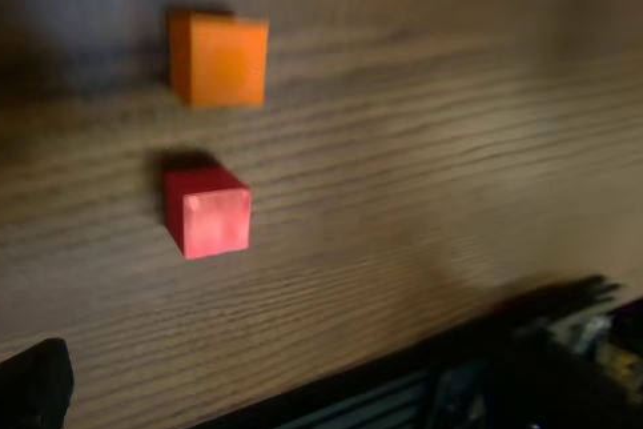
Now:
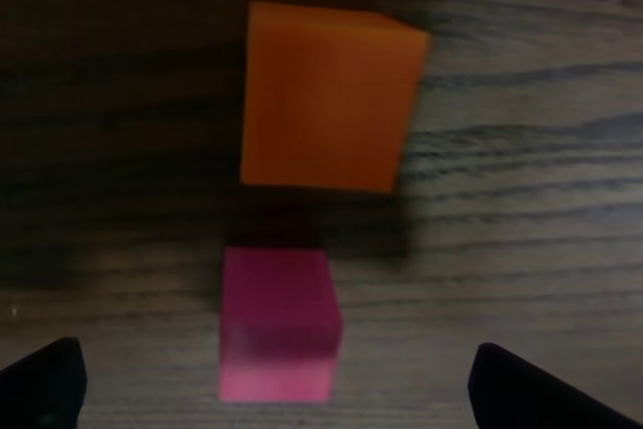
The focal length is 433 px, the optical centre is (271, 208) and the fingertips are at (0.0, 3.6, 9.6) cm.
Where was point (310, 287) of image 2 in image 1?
[224, 178]
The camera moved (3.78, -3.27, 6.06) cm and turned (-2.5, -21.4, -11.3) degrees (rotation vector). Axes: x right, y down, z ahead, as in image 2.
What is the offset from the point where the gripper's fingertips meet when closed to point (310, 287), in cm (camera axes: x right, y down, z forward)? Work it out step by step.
Same point in image 1: (224, 178)
Lens distortion: small
Corrected for the turn = (224, 178) rotated by (2.5, 21.4, 11.3) degrees = (397, 165)
Shift in y = 165 − 287 = -122 px
Pixels from centre = 165 − 208 = -43 px
Depth = (focal length × move down − pixels from centre × move ahead) ÷ shift = (433 × (-3.27) − (-43) × 6.06) ÷ (-122) = (-1415.91 − (-260.58)) ÷ (-122) = -1155.33 ÷ (-122) = 9.5 cm
Right of the camera = (x − centre x) × depth ÷ focal length = (310 − 271) × 9.5 ÷ 433 = 0.9 cm
Down from the camera = (y − centre y) × depth ÷ focal length = (287 − 208) × 9.5 ÷ 433 = 1.7 cm
From the fingertips = (right, down, depth) − fingertips = (0.9, 1.7, 9.5) − (0.0, 3.6, 9.6) = (0.9, -1.9, -0.1) cm
Would closing now pinch that exact spot? maybe
